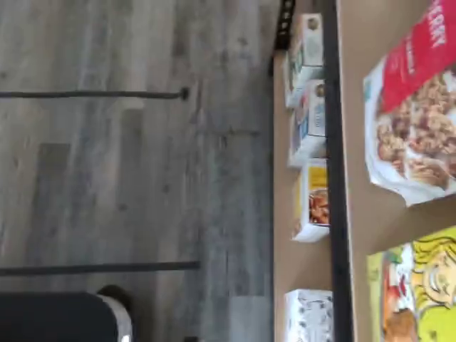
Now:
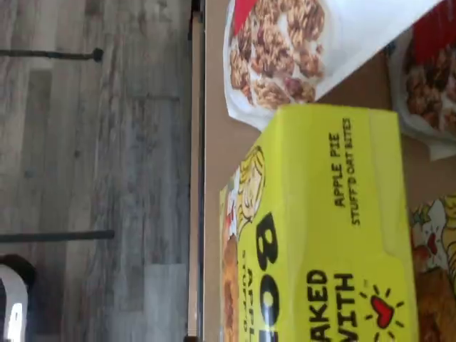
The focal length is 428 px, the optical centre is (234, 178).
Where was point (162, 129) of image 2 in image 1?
[244, 163]
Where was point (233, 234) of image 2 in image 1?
[407, 308]
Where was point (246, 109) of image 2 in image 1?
[394, 179]
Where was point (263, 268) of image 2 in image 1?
out of view
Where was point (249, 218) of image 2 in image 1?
[441, 303]
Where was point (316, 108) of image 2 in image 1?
out of view
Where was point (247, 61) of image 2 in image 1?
[403, 140]
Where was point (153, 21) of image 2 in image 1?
[234, 59]
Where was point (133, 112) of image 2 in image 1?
[217, 147]
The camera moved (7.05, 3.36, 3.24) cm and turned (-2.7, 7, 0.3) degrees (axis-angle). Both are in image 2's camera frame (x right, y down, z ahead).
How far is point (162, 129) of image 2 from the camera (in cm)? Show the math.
In image 1: (244, 163)
Lens distortion: small
With the camera's turn undone = (244, 163) rotated by (2.7, -7, -0.3) degrees = (191, 143)
Parallax in x = 191 − 162 = 29 px
Pixels from centre = 191 − 234 = -43 px
Depth = (focal length × move right − pixels from centre × move ahead) ÷ parallax = (428 × 7.05 − (-43) × 3.24) ÷ 29 = (3017.4 − (-139.32)) ÷ 29 = 3156.72 ÷ 29 = 108.9 cm
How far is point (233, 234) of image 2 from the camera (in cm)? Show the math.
In image 1: (407, 308)
Lens distortion: small
With the camera's turn undone = (407, 308) rotated by (2.7, -7, -0.3) degrees = (348, 281)
Parallax in x = 348 − 233 = 115 px
Pixels from centre = 348 − 234 = 114 px
Depth = (focal length × move right − pixels from centre × move ahead) ÷ parallax = (428 × 7.05 − 114 × 3.24) ÷ 115 = (3017.4 − 369.36) ÷ 115 = 2648.04 ÷ 115 = 23.0 cm
